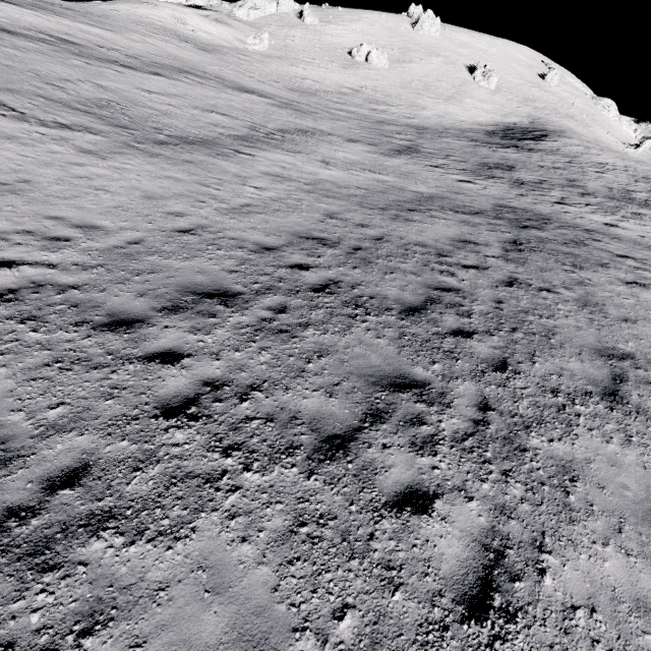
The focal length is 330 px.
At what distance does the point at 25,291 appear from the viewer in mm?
5762

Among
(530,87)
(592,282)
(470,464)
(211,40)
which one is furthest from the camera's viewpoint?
(530,87)

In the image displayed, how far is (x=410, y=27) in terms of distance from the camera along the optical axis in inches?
2970

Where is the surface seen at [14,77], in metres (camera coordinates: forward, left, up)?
(14.29, 13.64, 10.87)

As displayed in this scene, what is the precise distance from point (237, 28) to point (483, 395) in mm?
75298

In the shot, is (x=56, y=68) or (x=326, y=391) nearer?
(x=326, y=391)

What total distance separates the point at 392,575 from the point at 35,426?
175 inches

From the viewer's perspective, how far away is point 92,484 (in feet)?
11.6

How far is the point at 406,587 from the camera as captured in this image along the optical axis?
10.8 ft

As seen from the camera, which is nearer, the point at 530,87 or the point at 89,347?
the point at 89,347

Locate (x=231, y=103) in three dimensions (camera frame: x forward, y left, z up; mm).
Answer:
(23266, 6725, 15886)

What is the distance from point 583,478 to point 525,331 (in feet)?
12.2

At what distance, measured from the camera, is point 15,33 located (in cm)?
2044

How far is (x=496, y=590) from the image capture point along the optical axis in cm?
342

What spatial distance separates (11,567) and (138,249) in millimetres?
6228

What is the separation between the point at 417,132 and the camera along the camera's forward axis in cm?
3459

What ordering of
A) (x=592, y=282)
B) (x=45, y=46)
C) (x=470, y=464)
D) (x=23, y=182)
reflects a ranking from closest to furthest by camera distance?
(x=470, y=464) → (x=23, y=182) → (x=592, y=282) → (x=45, y=46)

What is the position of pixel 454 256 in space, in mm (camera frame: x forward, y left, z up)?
(10461, -4135, 2207)

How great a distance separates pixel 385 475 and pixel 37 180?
1149 centimetres

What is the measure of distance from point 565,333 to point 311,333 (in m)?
6.26

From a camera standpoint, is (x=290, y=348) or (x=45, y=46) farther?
(x=45, y=46)

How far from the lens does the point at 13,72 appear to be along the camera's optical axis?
14.7 metres

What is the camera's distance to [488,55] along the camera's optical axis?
78062mm
